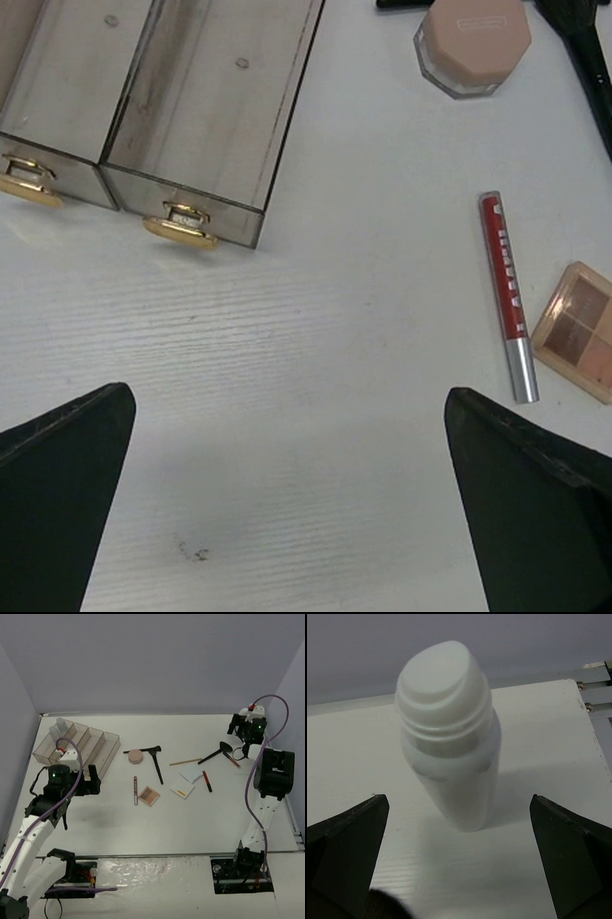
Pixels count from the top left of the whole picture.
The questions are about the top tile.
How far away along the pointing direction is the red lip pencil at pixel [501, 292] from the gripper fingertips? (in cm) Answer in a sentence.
Counting only the direction the gripper points, the red lip pencil at pixel [501, 292] is ahead of the jaw tips by 14.5 cm.

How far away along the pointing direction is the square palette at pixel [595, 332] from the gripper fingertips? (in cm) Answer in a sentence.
Counting only the direction the gripper points, the square palette at pixel [595, 332] is ahead of the jaw tips by 13.2 cm.

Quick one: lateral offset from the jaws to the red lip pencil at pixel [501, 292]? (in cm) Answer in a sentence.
For the fingers to line up with the red lip pencil at pixel [501, 292], the hand should shift 12.2 cm right.

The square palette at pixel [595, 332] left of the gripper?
No.

